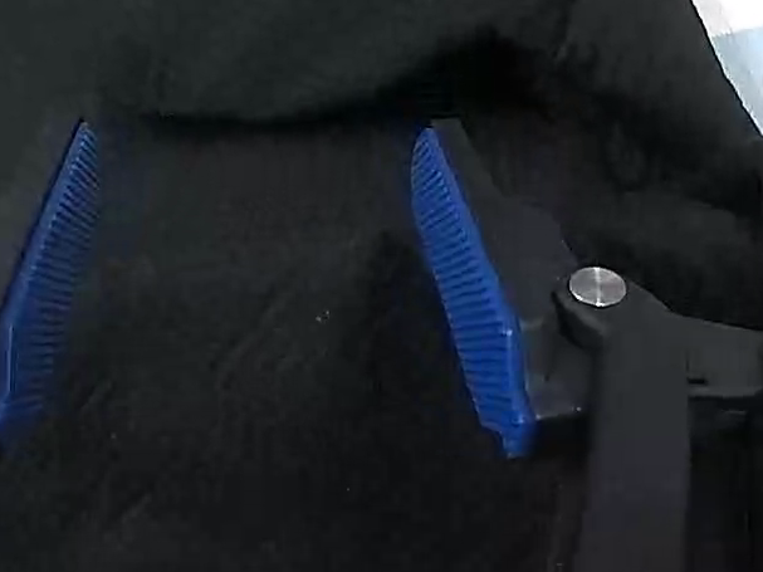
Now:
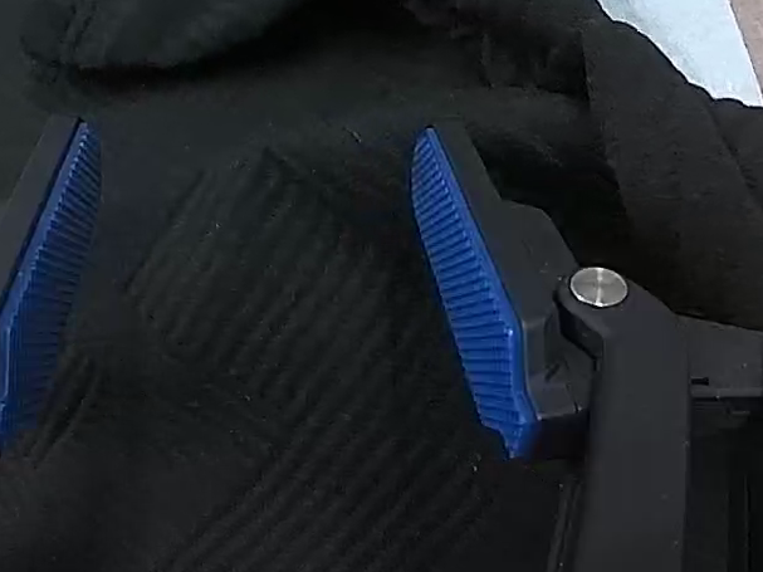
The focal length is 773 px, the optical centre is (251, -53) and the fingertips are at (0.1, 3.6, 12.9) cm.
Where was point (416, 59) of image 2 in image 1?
[543, 144]
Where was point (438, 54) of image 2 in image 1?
[567, 141]
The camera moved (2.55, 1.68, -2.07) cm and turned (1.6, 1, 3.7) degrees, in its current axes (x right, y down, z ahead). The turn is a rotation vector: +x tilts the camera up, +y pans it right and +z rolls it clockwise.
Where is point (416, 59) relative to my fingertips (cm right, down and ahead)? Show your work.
In image 1: (543, 144)
Lens distortion: too large to triangulate
Depth by eye: about 19.0 cm
Right of the camera: about 4.2 cm
Down from the camera: about 2.8 cm
From the fingertips = (right, down, depth) - fingertips = (4.2, 2.8, 19.0) - (0.1, 3.6, 12.9) = (4.1, -0.8, 6.1) cm
Would closing now pinch that exact spot? no
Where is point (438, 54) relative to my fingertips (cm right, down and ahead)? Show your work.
In image 1: (567, 141)
Lens distortion: too large to triangulate
Depth by eye: about 18.7 cm
Right of the camera: about 4.7 cm
Down from the camera: about 2.7 cm
From the fingertips = (right, down, depth) - fingertips = (4.7, 2.7, 18.7) - (0.1, 3.6, 12.9) = (4.6, -0.9, 5.8) cm
Would closing now pinch that exact spot? no
